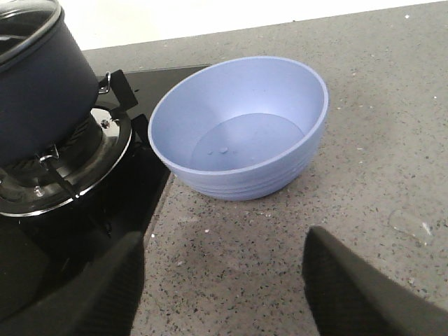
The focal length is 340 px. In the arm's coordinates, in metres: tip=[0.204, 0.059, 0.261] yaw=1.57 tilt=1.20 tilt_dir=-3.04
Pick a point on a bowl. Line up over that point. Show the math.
Bowl: pixel (241, 126)
Going straight down, the gripper lands: below the image
Offset right in the image ≈ -0.011 m
Offset up in the image ≈ 0.219 m
Image right, in the arm's axes = (cos(yaw), sin(yaw)) = (cos(1.57), sin(1.57)) = (0.001, 1.000)
Image up, in the arm's axes = (-sin(yaw), cos(yaw)) = (-1.000, 0.001)
Move = offset right · image right + offset up · image up = -0.011 · (0.001, 1.000) + 0.219 · (-1.000, 0.001) = (-0.219, -0.011) m
New position = tip + move = (0.204, 0.059) + (-0.219, -0.011) = (-0.015, 0.048) m
Length of the move = √((-0.219)² + (-0.011)²) = 0.219 m
Lined up already (within 0.02 m)? 0.219 ≥ 0.02, so no
